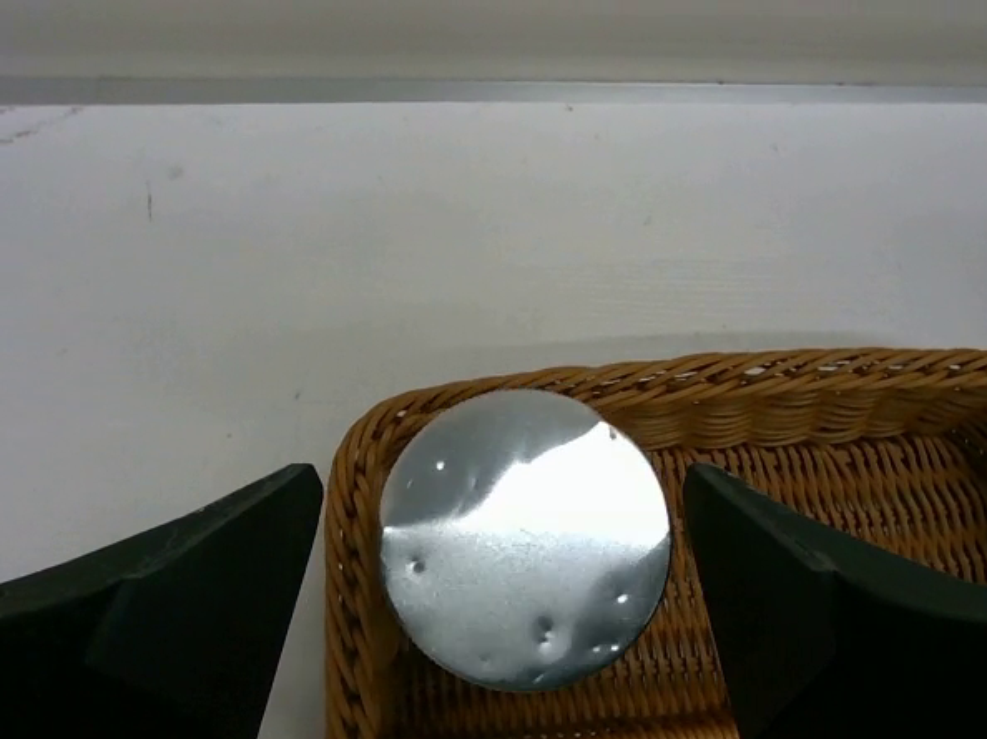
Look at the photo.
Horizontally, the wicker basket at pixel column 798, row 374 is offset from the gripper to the right.
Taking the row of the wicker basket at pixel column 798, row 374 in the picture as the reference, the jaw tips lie below it.
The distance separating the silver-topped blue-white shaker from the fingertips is 1 inch.
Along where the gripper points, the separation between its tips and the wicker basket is 3 inches.
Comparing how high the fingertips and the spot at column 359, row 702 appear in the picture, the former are higher.
